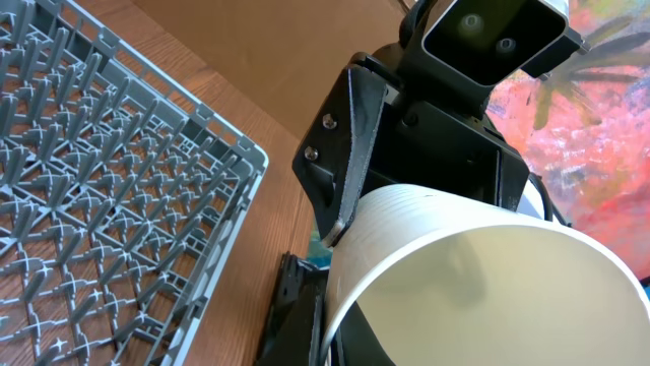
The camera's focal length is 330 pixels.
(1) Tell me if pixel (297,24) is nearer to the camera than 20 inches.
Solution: No.
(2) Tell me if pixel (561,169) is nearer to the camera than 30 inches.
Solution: No.
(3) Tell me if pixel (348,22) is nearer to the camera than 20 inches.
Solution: No.
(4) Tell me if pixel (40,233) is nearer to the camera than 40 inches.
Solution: Yes.
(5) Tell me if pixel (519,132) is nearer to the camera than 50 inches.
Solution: Yes.
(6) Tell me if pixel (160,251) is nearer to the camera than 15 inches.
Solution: No.
